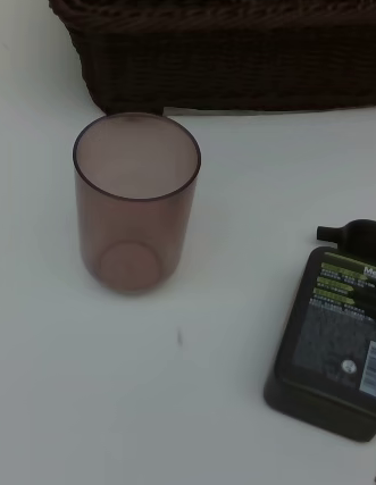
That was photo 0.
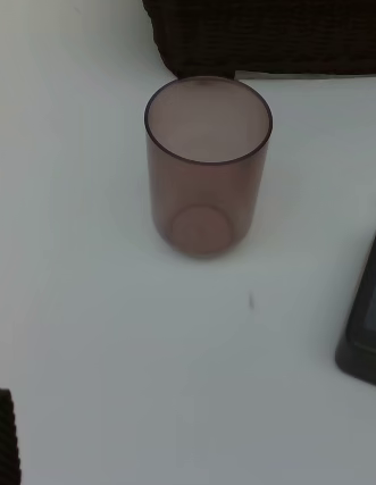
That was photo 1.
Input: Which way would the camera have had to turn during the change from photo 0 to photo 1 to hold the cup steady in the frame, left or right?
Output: right
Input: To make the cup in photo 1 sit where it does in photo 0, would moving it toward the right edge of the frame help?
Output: no
